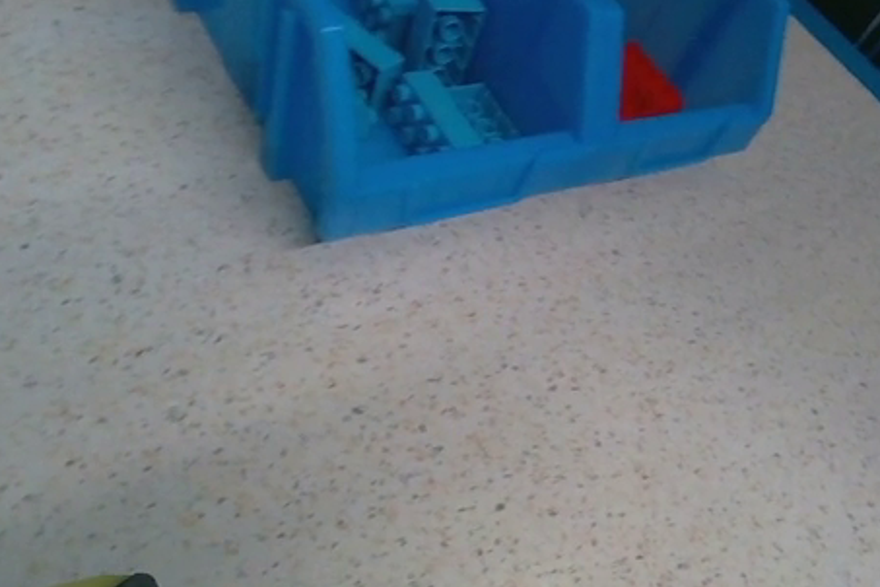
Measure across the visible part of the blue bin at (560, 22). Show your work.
Physical size ≈ 32.6 cm
Edge pixels: (224, 57), (778, 57)
Apparent size = 778 - 224 = 554 px
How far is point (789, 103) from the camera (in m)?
0.622
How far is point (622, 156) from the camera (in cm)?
42.6
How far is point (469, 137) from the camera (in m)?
0.402
